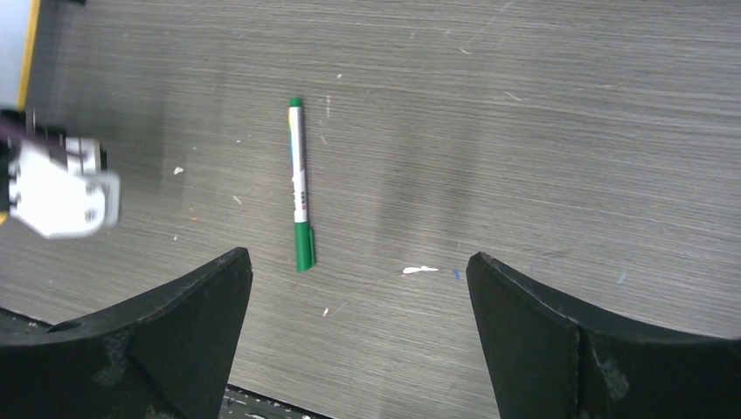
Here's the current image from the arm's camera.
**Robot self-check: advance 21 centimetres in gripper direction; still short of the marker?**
No

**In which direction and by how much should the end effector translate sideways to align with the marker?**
Left by 5 centimetres

